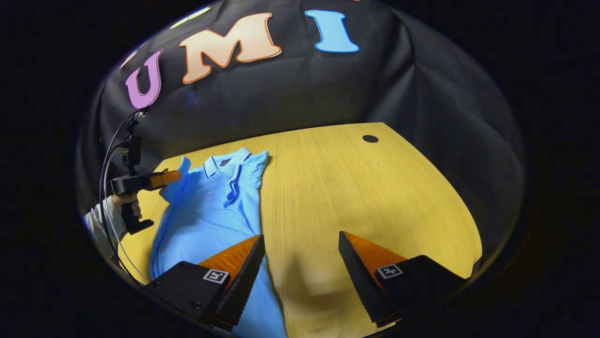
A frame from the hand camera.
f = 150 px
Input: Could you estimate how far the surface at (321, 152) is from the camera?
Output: about 40.8 cm
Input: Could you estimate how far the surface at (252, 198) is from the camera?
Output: about 29.6 cm
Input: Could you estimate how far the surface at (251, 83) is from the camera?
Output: about 39.8 cm
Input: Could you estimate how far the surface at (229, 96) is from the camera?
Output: about 41.5 cm
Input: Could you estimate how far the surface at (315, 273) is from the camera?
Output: about 17.2 cm
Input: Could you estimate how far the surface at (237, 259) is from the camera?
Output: about 9.0 cm
